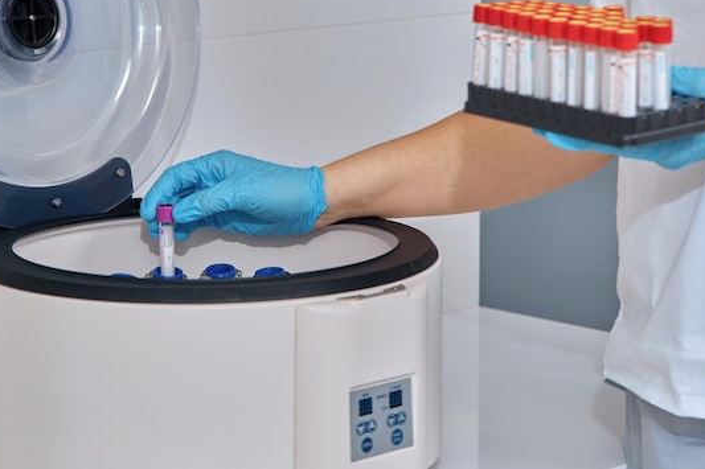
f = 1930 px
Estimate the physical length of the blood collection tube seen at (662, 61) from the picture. The longest visible dimension of the blood collection tube seen at (662, 61) is 0.07 m.
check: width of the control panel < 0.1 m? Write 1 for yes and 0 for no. 1
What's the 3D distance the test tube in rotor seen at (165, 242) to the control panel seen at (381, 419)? The actual distance between the test tube in rotor seen at (165, 242) and the control panel seen at (381, 419) is close to 0.27 m.
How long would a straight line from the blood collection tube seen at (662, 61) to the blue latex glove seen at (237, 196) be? Measured in 3D, the distance from the blood collection tube seen at (662, 61) to the blue latex glove seen at (237, 196) is 0.46 m.
